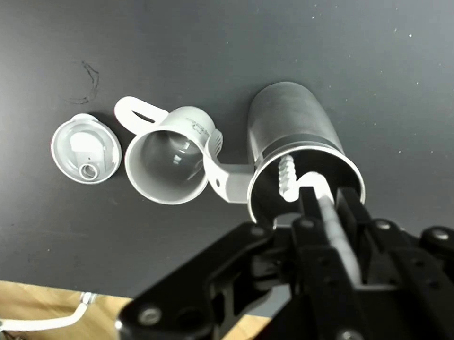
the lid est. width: 3 inches
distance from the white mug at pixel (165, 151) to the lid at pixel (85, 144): 5 inches
